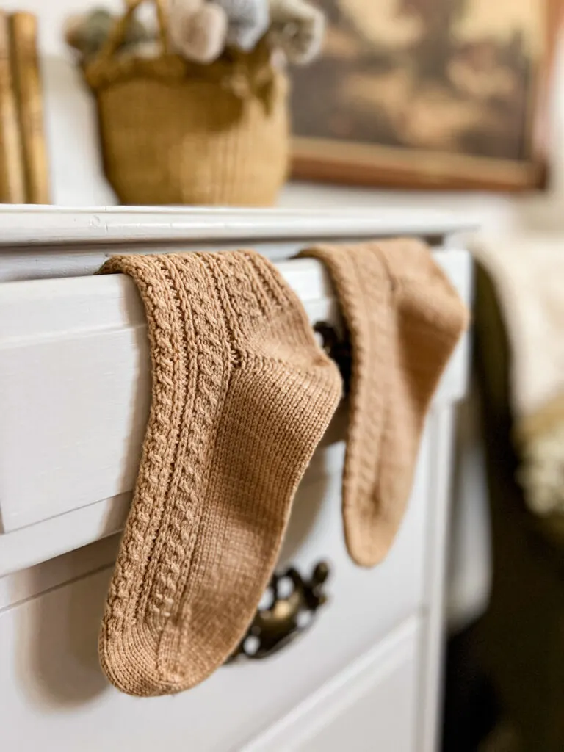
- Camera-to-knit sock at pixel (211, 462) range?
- 522 mm.
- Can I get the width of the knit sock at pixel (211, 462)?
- 86 mm.
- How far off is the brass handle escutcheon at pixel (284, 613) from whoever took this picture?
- 645 mm.
